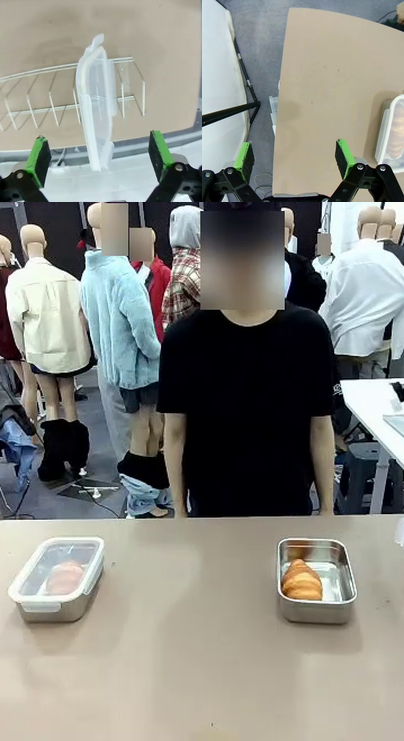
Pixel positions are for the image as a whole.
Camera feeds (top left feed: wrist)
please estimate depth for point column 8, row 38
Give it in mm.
~308 mm
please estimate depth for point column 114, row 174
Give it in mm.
~1444 mm
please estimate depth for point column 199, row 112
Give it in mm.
~1489 mm
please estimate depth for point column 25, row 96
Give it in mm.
~369 mm
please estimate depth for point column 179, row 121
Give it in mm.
~421 mm
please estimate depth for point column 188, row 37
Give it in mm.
~322 mm
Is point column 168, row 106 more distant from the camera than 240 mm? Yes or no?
yes
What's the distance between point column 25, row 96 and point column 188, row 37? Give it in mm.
~375 mm
